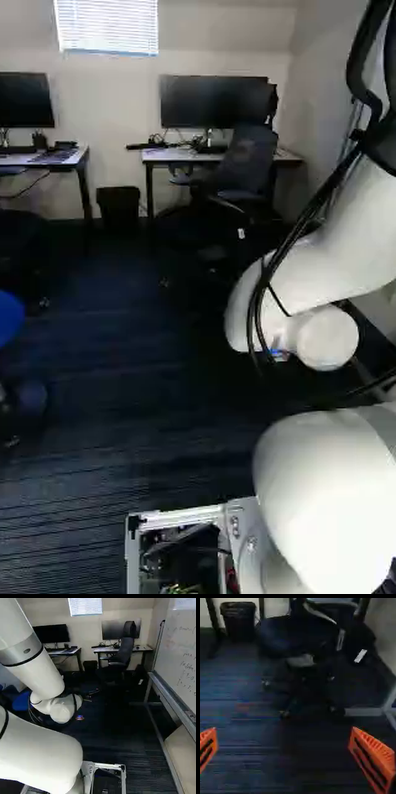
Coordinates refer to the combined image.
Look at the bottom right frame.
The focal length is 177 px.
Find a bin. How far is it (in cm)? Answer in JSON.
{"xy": [237, 619], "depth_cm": 194.9}
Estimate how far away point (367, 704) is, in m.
1.39
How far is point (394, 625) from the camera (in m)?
1.54
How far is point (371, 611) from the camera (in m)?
1.90
